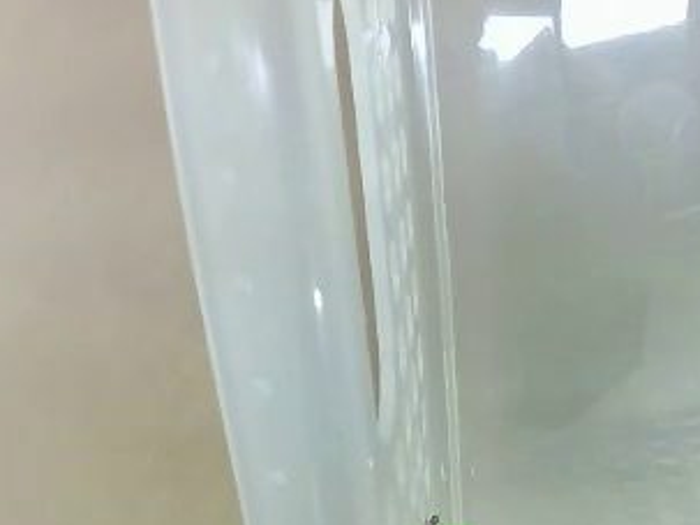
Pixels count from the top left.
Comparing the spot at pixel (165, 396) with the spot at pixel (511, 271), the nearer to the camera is the spot at pixel (511, 271).
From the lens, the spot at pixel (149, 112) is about 0.166 m away.
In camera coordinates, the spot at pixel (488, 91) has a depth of 0.146 m.
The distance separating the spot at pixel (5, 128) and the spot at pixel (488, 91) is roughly 0.102 m.
